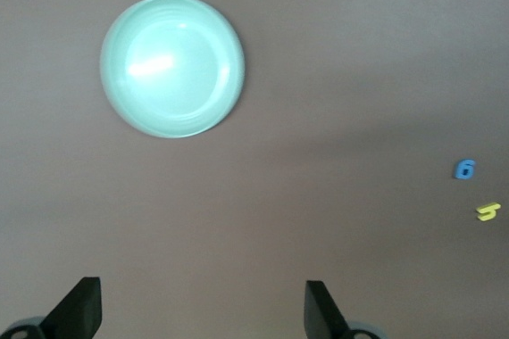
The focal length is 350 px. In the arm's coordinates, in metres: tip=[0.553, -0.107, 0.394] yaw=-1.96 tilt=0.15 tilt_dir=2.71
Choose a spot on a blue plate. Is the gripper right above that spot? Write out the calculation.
Blue plate: pixel (172, 62)
Going straight down, the gripper lands at: (221, 146)
Offset right in the picture ≈ -0.070 m
Offset up in the picture ≈ 0.131 m
Picture right, in the arm's axes = (cos(yaw), sin(yaw)) = (cos(-1.96), sin(-1.96)) = (-0.379, -0.925)
Picture up, in the arm's axes = (-sin(yaw), cos(yaw)) = (0.925, -0.379)
Move = offset right · picture right + offset up · picture up = -0.070 · (-0.379, -0.925) + 0.131 · (0.925, -0.379) = (0.148, 0.015) m
New position = tip + move = (0.553, -0.107) + (0.148, 0.015) = (0.701, -0.092) m
Distance to move = √(0.148² + 0.015²) = 0.149 m
Lined up (within 0.02 m)? 0.149 ≥ 0.02, so no
